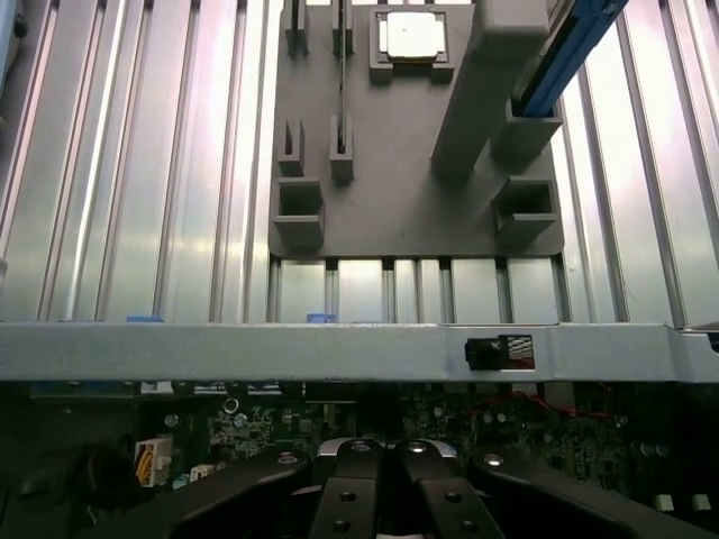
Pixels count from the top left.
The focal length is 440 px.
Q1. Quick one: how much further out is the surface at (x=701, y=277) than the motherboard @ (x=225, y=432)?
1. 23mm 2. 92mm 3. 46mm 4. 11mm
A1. 3

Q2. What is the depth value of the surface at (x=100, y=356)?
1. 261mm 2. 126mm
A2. 2

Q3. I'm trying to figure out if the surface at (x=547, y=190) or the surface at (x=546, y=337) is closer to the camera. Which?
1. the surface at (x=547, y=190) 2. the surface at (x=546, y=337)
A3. 2

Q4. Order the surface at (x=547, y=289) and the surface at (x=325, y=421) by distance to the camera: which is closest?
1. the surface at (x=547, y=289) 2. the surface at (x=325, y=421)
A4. 2

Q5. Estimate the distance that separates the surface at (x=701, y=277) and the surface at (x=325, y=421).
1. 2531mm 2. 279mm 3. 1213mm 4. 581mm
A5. 2

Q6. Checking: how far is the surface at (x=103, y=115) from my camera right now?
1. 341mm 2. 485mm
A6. 1

